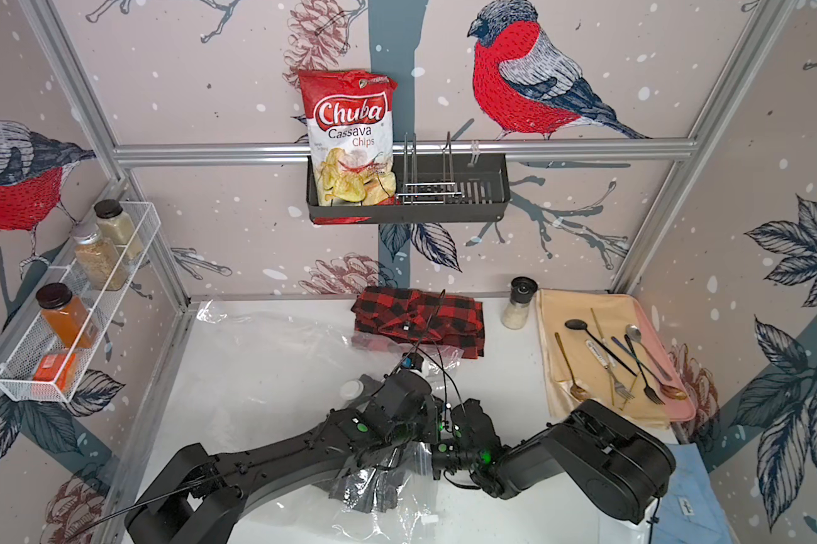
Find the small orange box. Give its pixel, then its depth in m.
(55, 367), 0.685 m
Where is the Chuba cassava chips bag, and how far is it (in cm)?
(353, 136), 82.7 cm
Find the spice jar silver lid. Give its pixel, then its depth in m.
(101, 261), 0.769 m
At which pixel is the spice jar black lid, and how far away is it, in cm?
(114, 223), 81.4 cm
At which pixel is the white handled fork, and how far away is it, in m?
(597, 352), 1.094 m
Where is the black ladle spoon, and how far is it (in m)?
(575, 325), 1.163 m
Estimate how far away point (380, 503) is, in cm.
82.1
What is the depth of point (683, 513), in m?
0.849
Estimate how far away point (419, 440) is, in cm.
75.9
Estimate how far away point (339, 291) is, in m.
1.270
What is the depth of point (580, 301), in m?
1.201
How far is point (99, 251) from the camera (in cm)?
76.0
